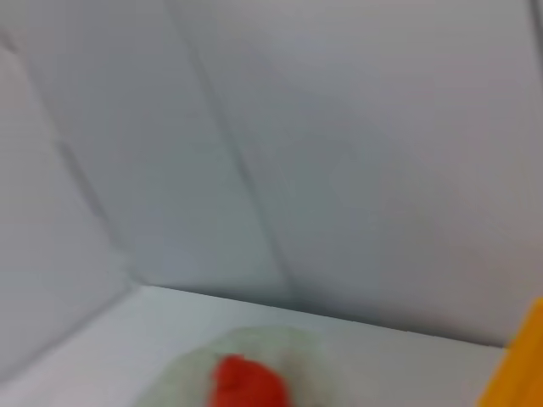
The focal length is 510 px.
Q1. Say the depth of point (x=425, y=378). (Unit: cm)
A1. 50.3 cm

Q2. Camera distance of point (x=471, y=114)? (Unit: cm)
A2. 43.9 cm

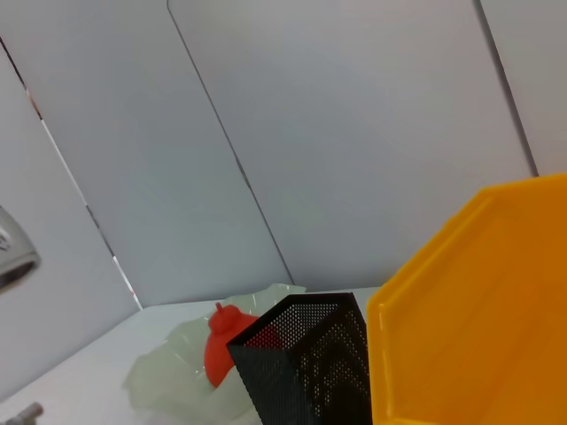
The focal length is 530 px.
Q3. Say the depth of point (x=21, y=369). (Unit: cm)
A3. 90.1 cm

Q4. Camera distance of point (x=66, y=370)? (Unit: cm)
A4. 87.5 cm

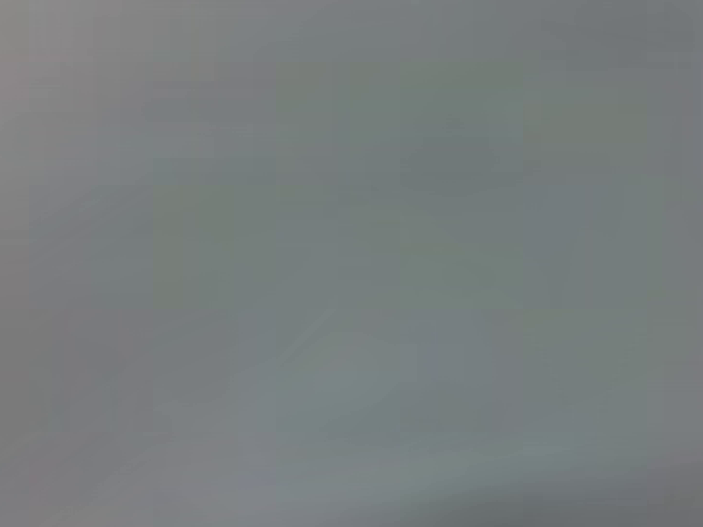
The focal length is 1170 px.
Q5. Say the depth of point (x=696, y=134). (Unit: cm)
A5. 21.4 cm

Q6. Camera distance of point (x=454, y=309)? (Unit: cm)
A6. 20.6 cm

